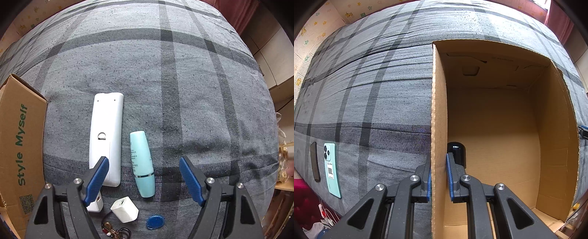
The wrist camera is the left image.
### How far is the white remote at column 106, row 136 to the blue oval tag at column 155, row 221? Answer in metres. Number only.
0.144

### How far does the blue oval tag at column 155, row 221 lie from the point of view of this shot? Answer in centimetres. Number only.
12.5

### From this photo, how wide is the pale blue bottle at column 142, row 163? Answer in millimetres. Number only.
25

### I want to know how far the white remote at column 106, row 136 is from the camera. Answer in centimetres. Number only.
14.1

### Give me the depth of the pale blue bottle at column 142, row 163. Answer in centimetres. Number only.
13.0

